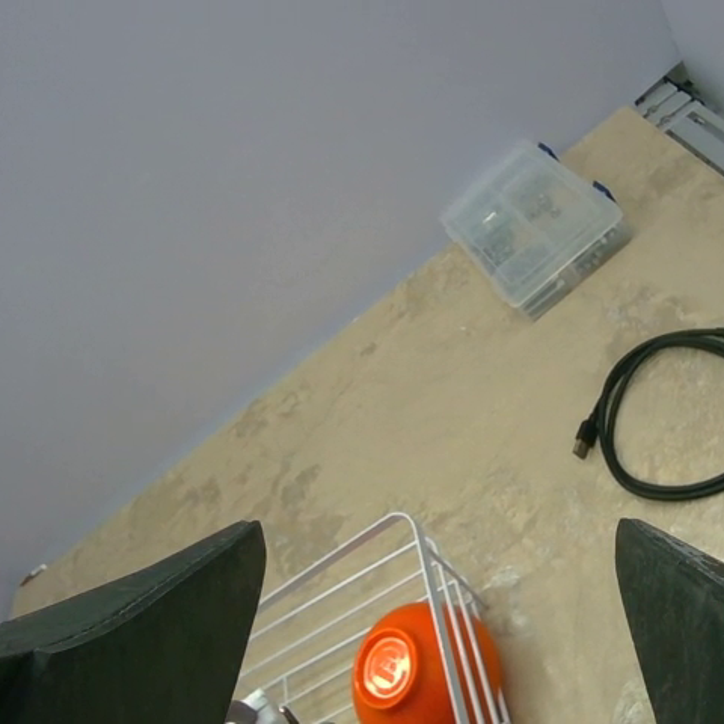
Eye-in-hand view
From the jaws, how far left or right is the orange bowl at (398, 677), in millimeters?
26 millimeters left
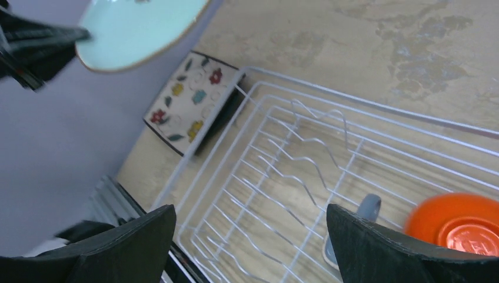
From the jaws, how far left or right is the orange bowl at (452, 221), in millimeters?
176 millimeters right
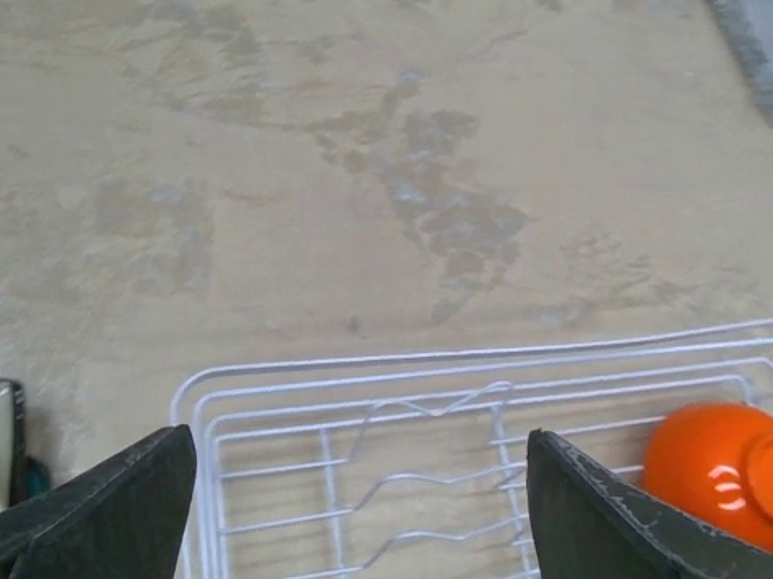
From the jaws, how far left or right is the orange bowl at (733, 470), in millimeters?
205 millimeters right
